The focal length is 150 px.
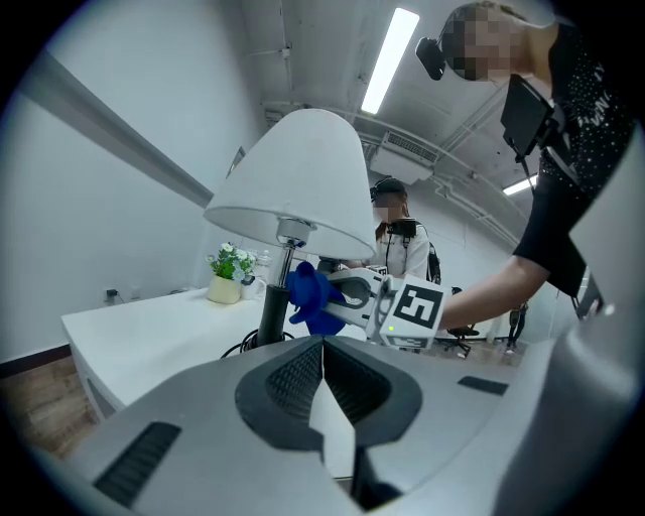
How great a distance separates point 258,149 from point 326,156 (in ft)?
0.228

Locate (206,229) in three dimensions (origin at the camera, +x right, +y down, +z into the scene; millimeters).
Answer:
(-1447, -372, 1621)

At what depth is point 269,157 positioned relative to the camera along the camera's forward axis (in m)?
0.116

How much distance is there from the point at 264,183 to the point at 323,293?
177 mm

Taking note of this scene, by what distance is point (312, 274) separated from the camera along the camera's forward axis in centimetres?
24.4

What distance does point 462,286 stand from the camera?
2.645 metres

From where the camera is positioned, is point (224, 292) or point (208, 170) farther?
point (208, 170)

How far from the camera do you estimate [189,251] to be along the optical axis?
142.3cm

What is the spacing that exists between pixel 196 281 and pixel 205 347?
1.951m

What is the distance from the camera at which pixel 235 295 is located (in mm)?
445

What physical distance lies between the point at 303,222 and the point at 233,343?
0.259m

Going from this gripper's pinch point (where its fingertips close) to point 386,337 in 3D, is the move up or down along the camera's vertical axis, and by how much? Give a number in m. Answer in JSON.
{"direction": "down", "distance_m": 0.046}

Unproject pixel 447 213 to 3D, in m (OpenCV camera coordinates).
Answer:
(2.753, -1.003, 2.700)

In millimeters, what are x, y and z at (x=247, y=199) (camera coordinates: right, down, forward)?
(-52, -42, 97)

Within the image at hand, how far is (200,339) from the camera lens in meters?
0.212

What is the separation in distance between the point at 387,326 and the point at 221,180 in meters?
2.083

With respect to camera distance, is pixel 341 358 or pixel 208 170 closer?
pixel 341 358

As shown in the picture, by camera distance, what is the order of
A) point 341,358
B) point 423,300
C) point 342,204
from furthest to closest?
point 423,300 > point 342,204 > point 341,358

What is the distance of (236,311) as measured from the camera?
0.389 m

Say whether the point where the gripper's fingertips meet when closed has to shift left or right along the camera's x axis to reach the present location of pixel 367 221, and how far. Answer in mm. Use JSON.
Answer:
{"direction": "right", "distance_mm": 35}

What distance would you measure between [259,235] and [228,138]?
196.7 centimetres

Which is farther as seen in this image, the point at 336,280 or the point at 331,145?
the point at 336,280

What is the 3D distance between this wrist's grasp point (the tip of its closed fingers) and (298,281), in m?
0.134

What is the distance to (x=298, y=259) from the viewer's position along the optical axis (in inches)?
91.30

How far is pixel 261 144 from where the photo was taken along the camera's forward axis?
0.131 m

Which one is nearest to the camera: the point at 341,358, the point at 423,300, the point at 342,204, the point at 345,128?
the point at 341,358

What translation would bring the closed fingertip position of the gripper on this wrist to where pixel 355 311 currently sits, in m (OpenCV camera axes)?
(0.044, 0.029, 0.116)
